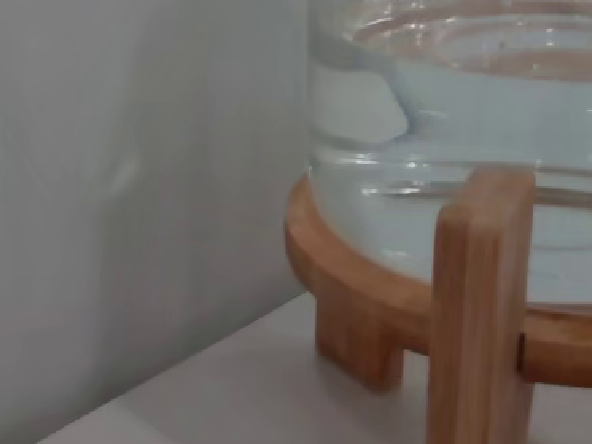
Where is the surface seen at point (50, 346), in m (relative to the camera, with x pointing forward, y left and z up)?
(0.360, 0.091, -0.046)

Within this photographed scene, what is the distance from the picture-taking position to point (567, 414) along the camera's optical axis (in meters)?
0.374

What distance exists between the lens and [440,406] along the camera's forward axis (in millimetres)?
222

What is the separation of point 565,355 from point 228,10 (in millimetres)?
208

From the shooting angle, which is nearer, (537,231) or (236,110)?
(537,231)

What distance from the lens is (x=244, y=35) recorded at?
1.285ft

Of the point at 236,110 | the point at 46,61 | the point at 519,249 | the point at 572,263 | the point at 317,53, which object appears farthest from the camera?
the point at 236,110

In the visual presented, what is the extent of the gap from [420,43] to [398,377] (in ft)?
0.601

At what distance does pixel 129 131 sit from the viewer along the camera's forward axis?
0.360 meters

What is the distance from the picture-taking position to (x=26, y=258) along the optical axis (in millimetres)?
341

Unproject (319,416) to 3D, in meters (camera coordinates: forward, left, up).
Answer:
(0.370, -0.009, -0.073)

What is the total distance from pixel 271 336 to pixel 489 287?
223 mm

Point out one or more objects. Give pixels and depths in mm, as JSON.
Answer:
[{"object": "wooden stand", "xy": [479, 352], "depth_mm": 213}]

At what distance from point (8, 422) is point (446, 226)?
216 millimetres

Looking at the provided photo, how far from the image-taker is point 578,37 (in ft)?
0.777

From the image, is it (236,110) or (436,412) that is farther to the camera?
(236,110)

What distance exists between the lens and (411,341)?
24.3cm

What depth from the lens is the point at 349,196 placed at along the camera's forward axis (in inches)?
10.42
